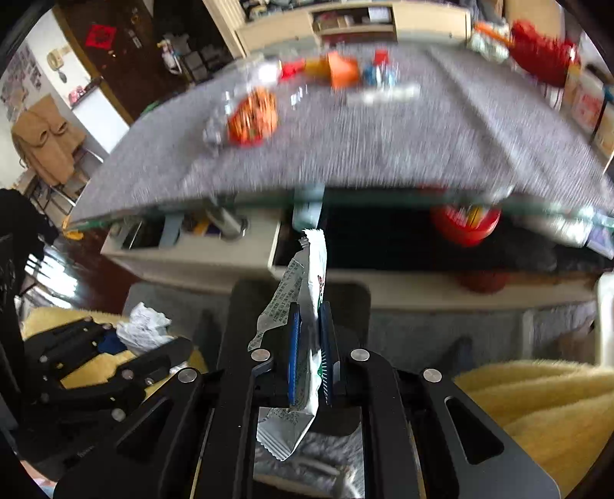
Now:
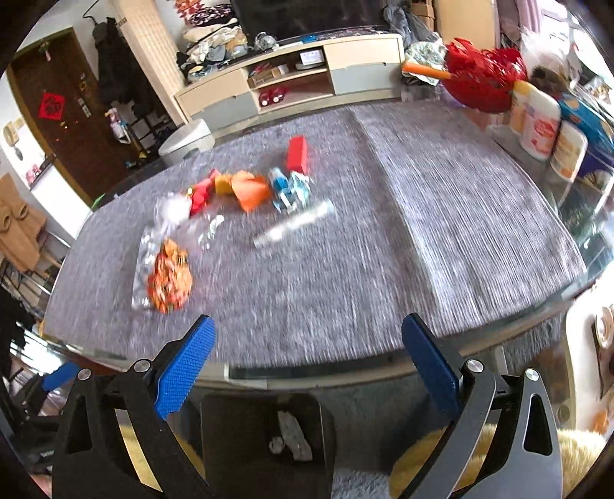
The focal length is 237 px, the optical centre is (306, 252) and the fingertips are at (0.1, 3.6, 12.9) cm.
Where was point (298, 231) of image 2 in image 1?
[388, 99]
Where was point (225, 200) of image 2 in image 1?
[313, 76]
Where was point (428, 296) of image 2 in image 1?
[505, 161]
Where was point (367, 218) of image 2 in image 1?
[449, 102]
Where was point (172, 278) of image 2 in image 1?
[260, 111]
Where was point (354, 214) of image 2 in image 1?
[437, 98]
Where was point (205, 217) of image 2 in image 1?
[294, 84]
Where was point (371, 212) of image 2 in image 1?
[452, 100]
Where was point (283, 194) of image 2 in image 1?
[376, 73]
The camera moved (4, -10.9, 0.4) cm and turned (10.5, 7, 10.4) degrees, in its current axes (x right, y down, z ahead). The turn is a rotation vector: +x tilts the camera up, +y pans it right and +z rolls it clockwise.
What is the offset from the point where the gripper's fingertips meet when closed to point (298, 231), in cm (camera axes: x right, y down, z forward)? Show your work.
In image 1: (388, 99)
Lens distortion: too large to triangulate
Depth by eye ≈ 22.8 cm
Right of the camera = (x − centre x) × depth / focal length = (298 − 306) × 22.8 / 237 = -0.8 cm
Down from the camera = (y − centre y) × depth / focal length = (231 − 252) × 22.8 / 237 = -2.0 cm
From the fingertips = (right, down, depth) − fingertips = (-0.8, -2.0, 22.8) − (0.1, 3.6, 12.9) = (-0.9, -5.6, 9.9) cm
Is that point where the fingertips would close? no
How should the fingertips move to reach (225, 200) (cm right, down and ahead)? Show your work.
In image 1: (313, 76)
Lens distortion: too large to triangulate
Depth by eye ≈ 27.3 cm
Right of the camera ≈ -10.0 cm
Down from the camera ≈ -6.4 cm
From the fingertips = (right, down, depth) − fingertips = (-10.0, -6.4, 27.3) − (0.1, 3.6, 12.9) = (-10.1, -10.0, 14.4) cm
Is that point where the fingertips would close? no
